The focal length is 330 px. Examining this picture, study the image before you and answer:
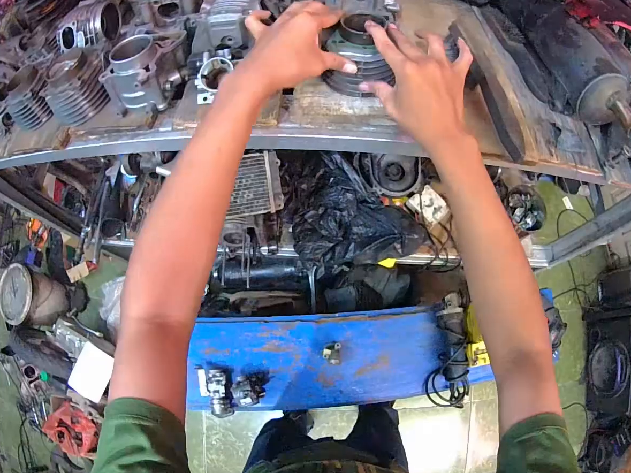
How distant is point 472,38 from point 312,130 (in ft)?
0.949

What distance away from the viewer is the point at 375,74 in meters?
0.358

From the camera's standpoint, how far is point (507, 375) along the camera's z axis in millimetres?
270

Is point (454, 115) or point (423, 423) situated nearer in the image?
point (454, 115)

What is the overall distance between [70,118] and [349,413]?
1.368 metres

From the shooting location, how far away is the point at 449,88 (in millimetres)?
305

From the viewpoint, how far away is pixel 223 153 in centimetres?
28.5

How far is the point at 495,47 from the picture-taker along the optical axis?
0.460 meters

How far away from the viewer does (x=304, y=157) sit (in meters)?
0.941

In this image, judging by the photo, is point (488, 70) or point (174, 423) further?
point (488, 70)

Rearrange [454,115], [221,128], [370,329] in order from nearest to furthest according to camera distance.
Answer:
[221,128]
[454,115]
[370,329]

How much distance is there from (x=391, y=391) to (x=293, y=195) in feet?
2.018

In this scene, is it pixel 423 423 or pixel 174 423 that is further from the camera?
pixel 423 423

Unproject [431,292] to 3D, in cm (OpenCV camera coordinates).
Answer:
(40.3, 19.5, 109.1)

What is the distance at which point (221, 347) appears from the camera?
2.865 ft

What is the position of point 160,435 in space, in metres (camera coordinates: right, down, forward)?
(-0.115, 0.147, 0.192)

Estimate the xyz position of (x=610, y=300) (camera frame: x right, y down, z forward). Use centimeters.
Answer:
(157.6, 33.1, 120.8)

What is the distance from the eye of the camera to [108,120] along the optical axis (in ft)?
1.300

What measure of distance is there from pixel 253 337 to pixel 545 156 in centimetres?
81.7

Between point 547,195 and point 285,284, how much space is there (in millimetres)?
1532

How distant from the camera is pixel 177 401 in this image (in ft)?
0.842

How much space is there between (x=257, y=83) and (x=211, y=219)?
134 mm

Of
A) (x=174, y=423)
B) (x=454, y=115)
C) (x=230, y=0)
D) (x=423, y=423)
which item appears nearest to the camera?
(x=174, y=423)
